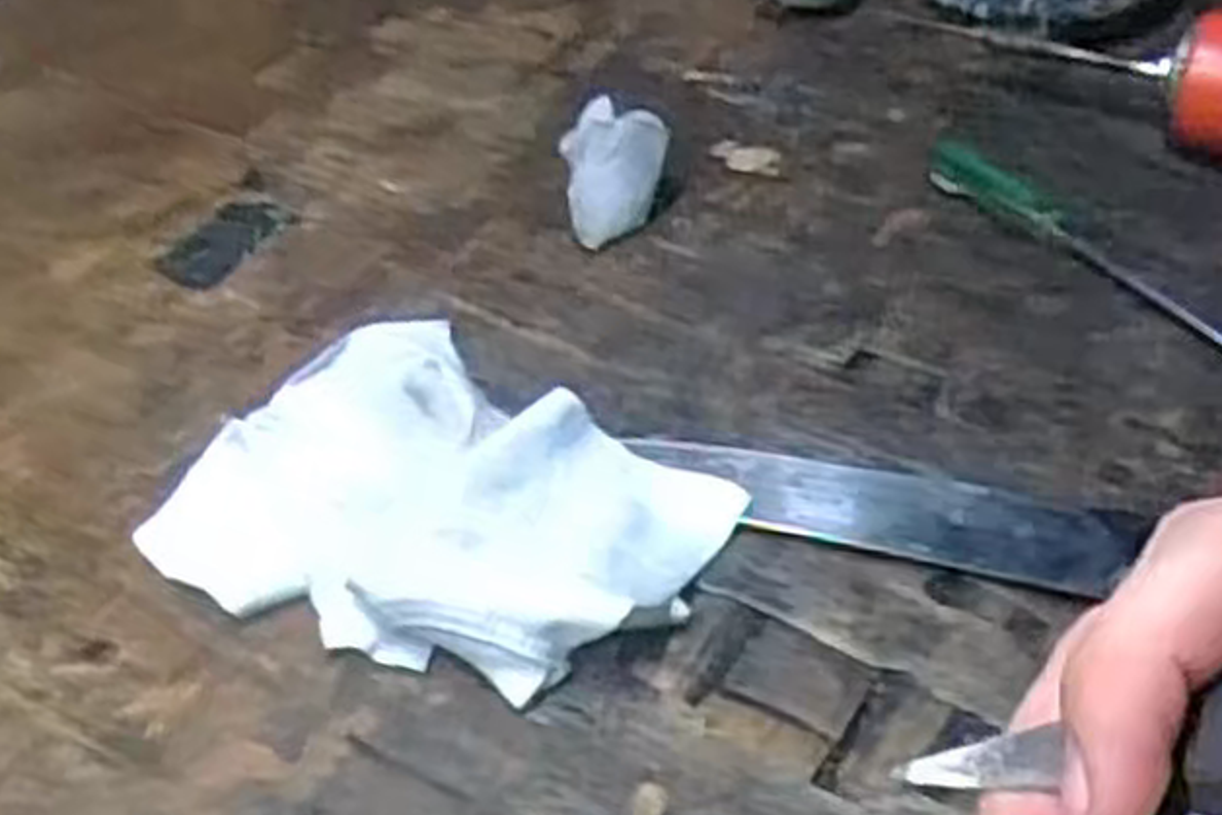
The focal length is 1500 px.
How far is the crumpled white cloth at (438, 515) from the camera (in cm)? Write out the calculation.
Endpoints: (275, 391), (679, 620)
Physical size ≈ 12.1 cm
Size in pixels = √((679 − 275)² + (620 − 391)²) = 464 px
Depth = focal length × physical size / size in pixels = 1500 × 12.1 / 464 = 39.1 cm
